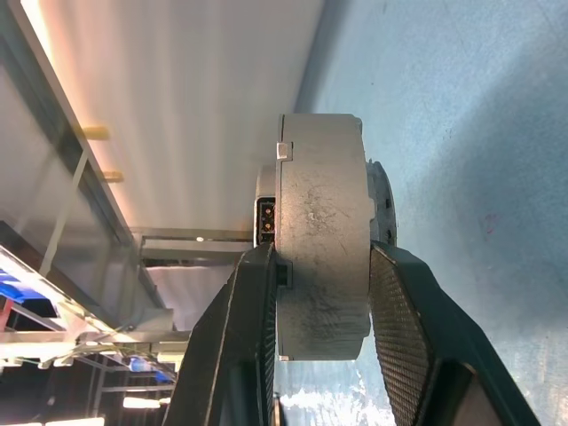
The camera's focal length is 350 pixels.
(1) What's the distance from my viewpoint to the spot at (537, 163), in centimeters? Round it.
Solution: Approx. 14 centimeters
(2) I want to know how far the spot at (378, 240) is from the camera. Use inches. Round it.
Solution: Approx. 4 inches
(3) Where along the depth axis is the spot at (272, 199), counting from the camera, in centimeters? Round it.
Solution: Approx. 11 centimeters
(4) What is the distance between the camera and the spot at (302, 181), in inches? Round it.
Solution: Approx. 4 inches
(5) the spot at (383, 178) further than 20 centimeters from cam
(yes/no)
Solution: No
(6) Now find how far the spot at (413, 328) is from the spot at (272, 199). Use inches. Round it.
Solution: Approx. 2 inches
